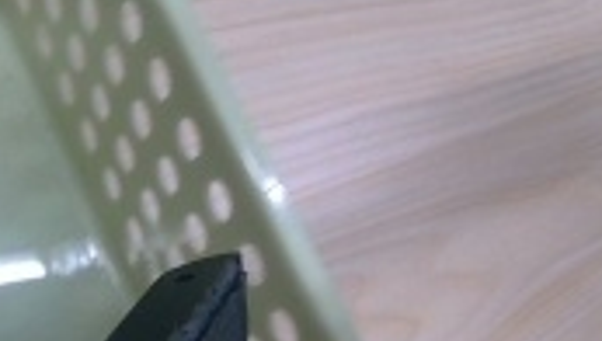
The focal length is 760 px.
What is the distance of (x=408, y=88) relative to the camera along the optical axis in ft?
0.965

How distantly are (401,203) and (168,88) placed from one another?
0.394 ft

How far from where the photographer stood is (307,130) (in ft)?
0.874

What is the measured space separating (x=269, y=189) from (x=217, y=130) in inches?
0.66

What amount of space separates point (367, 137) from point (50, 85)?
106mm

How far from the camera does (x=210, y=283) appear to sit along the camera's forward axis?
0.091 meters

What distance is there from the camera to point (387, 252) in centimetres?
25.4

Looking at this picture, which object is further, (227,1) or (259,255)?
(227,1)

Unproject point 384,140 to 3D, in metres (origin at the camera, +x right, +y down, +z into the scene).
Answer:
(0.031, -0.010, 0.277)

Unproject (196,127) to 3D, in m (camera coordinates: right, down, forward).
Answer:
(-0.021, -0.008, 0.162)

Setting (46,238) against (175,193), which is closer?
(175,193)

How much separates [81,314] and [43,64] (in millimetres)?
70

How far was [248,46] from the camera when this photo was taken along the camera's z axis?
27.5 centimetres

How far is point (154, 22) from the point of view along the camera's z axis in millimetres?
166

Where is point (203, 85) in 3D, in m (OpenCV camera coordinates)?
(-0.019, -0.016, 0.156)

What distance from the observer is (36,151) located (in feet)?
0.738

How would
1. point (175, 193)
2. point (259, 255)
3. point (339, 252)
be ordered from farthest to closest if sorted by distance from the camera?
point (339, 252)
point (175, 193)
point (259, 255)

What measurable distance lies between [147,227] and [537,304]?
0.149 metres

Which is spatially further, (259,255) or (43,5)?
(43,5)

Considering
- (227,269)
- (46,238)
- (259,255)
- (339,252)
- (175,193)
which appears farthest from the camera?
(339,252)

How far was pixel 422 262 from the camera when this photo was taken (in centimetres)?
25.7

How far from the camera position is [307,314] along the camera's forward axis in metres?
0.144

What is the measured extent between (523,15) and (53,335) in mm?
246
